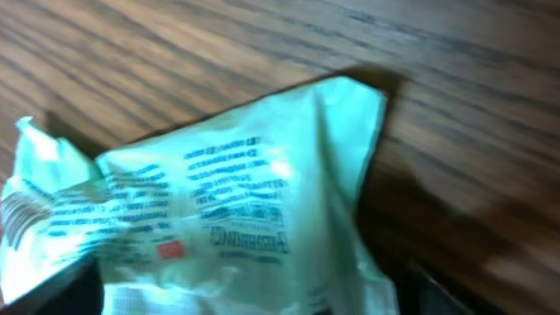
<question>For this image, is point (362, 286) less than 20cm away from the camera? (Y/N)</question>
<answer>Y.</answer>
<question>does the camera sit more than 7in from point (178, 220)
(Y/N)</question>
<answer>N.</answer>
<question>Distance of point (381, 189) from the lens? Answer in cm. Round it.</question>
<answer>In this image, the depth of point (381, 189) is roughly 9cm.</answer>
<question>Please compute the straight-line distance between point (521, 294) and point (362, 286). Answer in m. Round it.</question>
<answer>Going straight from point (521, 294) to point (362, 286) covers 0.03m.</answer>
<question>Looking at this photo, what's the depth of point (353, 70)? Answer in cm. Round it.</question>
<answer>Measured from the camera, point (353, 70) is 9cm away.</answer>
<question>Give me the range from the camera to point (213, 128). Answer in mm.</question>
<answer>The depth of point (213, 128) is 96mm.</answer>
